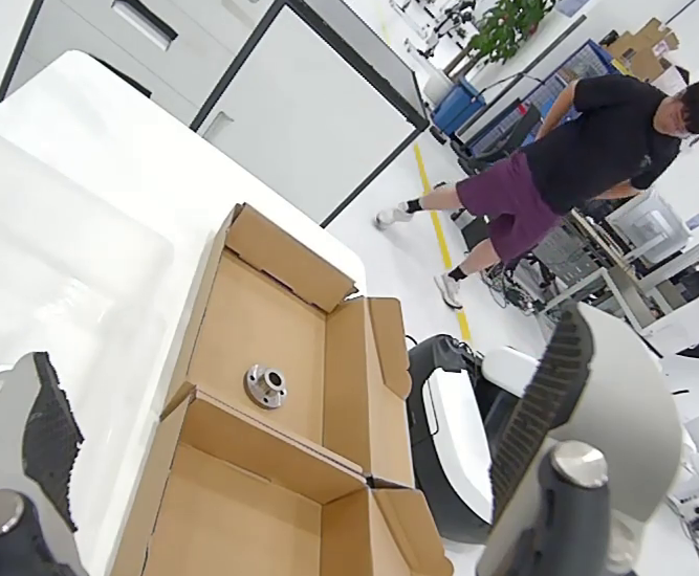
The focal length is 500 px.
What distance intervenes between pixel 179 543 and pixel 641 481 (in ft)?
1.36

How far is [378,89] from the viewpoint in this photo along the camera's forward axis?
1.06 m

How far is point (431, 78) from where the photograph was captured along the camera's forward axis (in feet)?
19.78

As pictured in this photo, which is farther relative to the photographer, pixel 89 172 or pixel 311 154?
pixel 311 154

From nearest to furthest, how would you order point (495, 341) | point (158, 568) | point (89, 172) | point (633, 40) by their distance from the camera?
point (158, 568) → point (89, 172) → point (495, 341) → point (633, 40)

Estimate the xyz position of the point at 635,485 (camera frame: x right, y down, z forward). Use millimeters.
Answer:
(47, 33, 83)

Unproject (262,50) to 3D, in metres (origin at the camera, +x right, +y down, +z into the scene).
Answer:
(-0.178, -0.464, 1.008)

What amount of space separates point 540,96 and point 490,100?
462mm

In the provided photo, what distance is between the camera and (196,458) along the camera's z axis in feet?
1.52

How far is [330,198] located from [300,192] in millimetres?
72

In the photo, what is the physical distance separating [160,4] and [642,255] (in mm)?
4595

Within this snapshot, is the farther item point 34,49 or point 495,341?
point 495,341

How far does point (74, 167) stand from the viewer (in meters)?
0.60

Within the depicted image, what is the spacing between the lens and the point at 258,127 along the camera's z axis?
1.10 m

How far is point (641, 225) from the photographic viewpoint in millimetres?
4437

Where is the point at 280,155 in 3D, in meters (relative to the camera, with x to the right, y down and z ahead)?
(-0.164, -0.293, 1.135)

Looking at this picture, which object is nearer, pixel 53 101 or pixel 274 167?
pixel 53 101

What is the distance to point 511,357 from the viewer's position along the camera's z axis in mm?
1807

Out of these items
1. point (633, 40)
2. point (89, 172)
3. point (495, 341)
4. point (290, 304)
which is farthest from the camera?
point (633, 40)

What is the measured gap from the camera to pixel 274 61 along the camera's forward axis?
3.348 feet

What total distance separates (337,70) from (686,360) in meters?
1.15

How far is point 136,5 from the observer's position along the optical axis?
97.4cm

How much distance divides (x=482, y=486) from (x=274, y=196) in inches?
45.95
